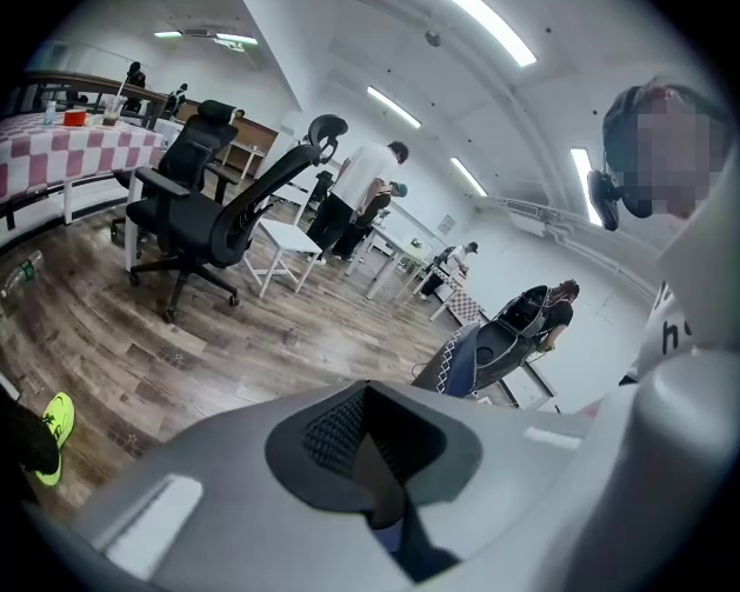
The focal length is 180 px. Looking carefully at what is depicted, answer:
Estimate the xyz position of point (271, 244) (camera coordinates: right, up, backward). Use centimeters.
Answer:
(-113.8, 59.7, -183.8)

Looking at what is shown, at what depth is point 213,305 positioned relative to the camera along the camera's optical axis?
859 mm

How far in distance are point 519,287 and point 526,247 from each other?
1.045m

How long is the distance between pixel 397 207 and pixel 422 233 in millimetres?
1175

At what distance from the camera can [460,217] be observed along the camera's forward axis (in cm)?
508.1

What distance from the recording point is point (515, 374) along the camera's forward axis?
2.648 meters

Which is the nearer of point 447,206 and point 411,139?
point 411,139

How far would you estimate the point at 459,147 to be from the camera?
3102 millimetres

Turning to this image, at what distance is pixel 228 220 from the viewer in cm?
55.9

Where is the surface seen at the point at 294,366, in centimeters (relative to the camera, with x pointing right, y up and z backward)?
(-42.7, -40.5, -92.6)

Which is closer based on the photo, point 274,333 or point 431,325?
point 274,333

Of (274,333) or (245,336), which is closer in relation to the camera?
(245,336)

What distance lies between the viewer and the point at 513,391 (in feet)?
8.285

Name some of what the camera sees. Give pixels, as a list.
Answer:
- black office chair (190, 198)
- wood floor (173, 351)

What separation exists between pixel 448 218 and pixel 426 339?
4441 mm

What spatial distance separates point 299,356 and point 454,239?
5.991 m

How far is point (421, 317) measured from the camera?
2.916m

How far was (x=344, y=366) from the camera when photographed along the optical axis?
1147mm
